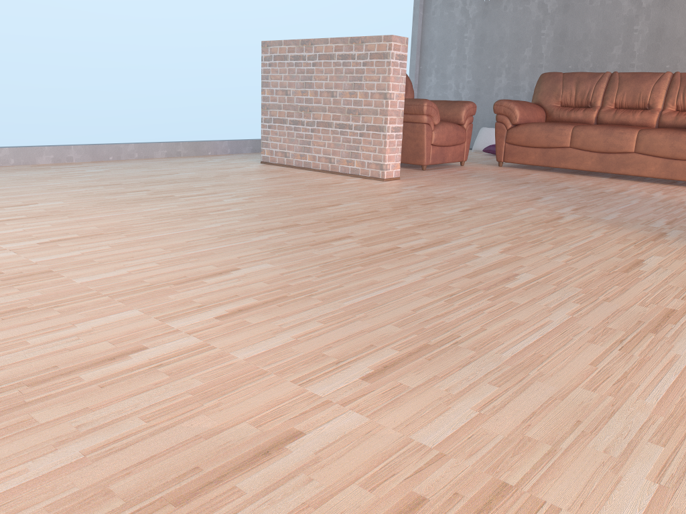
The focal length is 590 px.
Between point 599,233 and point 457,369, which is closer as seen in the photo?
point 457,369

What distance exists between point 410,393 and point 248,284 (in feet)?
2.75

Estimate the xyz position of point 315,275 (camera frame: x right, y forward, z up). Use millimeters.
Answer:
(-97, 2063, -64)

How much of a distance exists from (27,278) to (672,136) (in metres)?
4.90

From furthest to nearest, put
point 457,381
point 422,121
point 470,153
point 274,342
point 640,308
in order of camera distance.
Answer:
point 470,153, point 422,121, point 640,308, point 274,342, point 457,381

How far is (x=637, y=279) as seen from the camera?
217 centimetres

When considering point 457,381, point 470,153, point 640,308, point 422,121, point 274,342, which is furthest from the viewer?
point 470,153

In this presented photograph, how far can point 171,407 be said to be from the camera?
3.81 feet

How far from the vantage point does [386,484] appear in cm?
95

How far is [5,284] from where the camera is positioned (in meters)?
1.84

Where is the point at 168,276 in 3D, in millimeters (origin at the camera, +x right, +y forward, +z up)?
(-582, 1981, -66)

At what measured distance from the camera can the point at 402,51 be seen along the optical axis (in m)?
4.40

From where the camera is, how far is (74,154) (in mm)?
4935

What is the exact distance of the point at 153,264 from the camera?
2.12 m

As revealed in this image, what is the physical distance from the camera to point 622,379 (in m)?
1.36

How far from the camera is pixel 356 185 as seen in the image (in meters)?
4.29

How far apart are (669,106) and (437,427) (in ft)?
18.0

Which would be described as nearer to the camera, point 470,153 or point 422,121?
point 422,121

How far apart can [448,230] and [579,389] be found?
1628mm

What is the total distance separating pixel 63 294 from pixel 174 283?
0.33m

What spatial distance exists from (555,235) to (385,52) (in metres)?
2.16

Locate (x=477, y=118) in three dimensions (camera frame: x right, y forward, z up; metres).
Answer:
(1.80, 7.90, 1.84)

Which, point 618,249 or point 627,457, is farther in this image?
point 618,249
